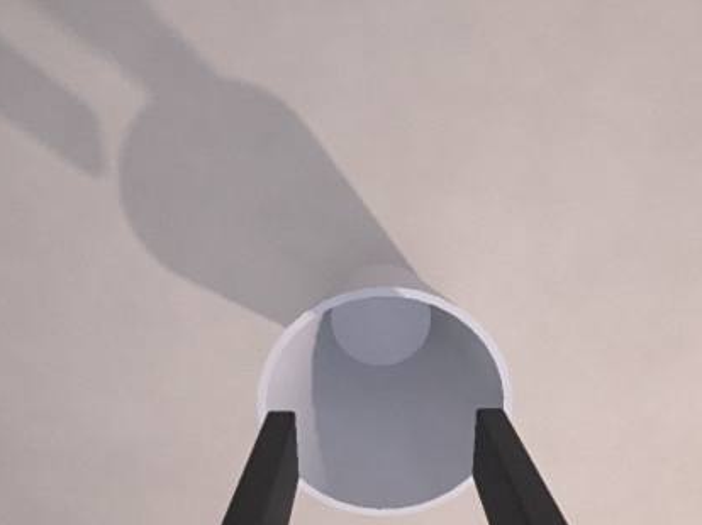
Q1. how far is the hand from the cup at the finger tips
[1] 2in [2] 4in
A1. 2

